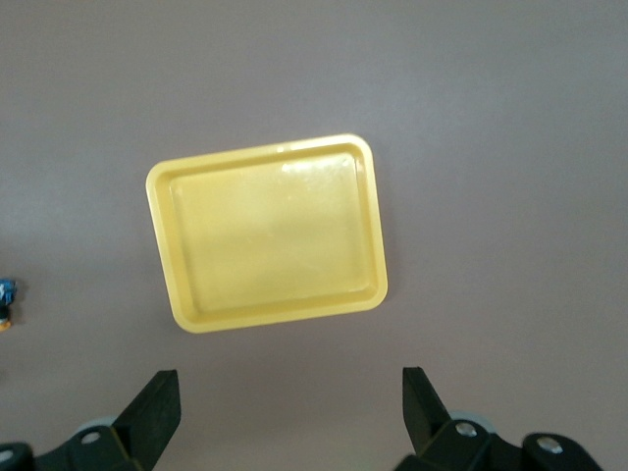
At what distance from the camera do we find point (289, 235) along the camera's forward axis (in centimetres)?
58.9

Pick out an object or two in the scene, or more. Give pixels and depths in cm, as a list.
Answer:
- yellow tray (270, 236): 58.9 cm

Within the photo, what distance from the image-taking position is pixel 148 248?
23.42 inches

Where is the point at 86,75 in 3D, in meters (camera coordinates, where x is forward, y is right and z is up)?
(0.553, -0.338, 0.238)

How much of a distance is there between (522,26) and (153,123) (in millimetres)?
552

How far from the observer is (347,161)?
1.864 feet

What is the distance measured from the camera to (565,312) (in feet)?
1.98

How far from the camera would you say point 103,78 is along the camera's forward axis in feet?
1.82

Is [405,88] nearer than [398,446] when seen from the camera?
Yes

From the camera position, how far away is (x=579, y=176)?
1.863 ft

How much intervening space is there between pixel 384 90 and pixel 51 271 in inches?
23.24

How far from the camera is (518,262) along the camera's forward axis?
59.1cm

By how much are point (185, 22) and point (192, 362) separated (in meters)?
0.52

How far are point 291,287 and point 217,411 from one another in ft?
0.84

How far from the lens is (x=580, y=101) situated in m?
0.55

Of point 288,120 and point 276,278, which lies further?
point 276,278

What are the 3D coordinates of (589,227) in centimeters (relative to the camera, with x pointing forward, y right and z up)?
(58.1, 42.1, 1.5)
